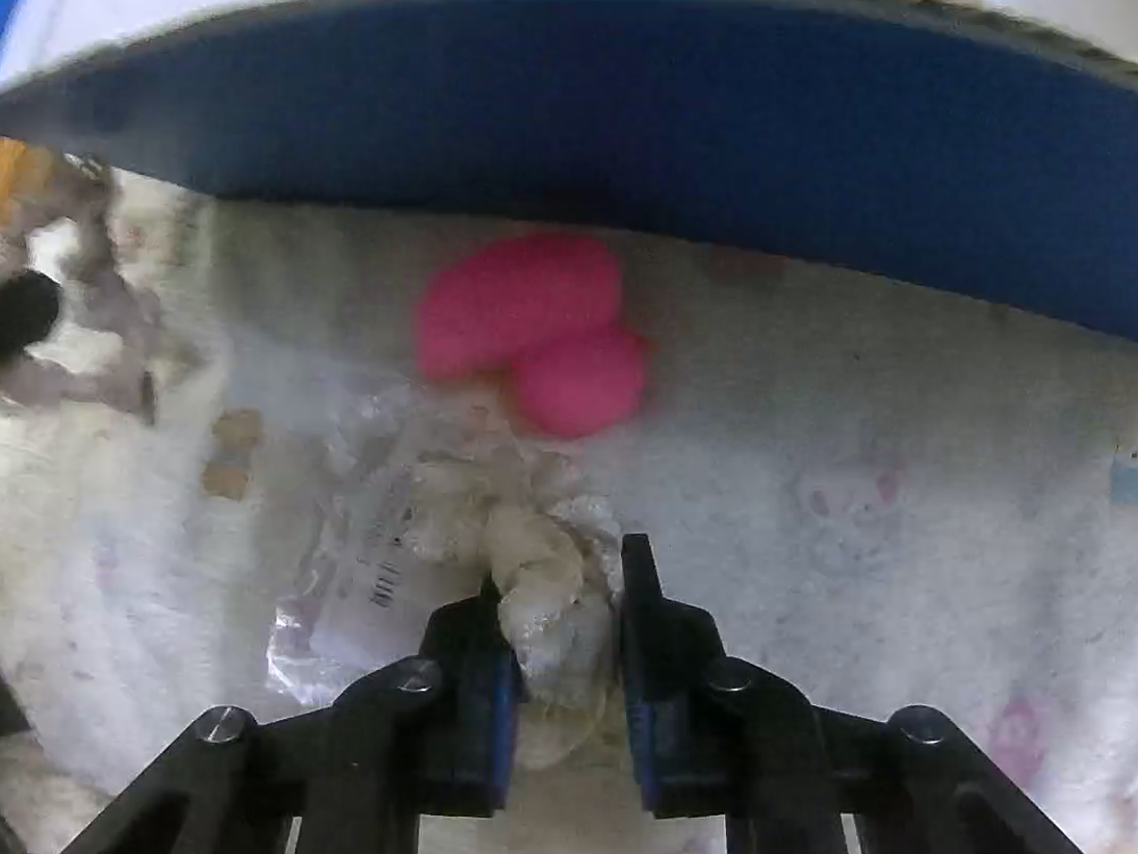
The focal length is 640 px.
What's the z-distance of the pink toy at column 521, row 293 from the camera, in m?
=> 0.127
What's the z-distance of the bed sheet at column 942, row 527 from the camera, in m?
=> 0.123
Measure longest side of the pink toy at column 521, row 293. Give it in m.
=> 0.045
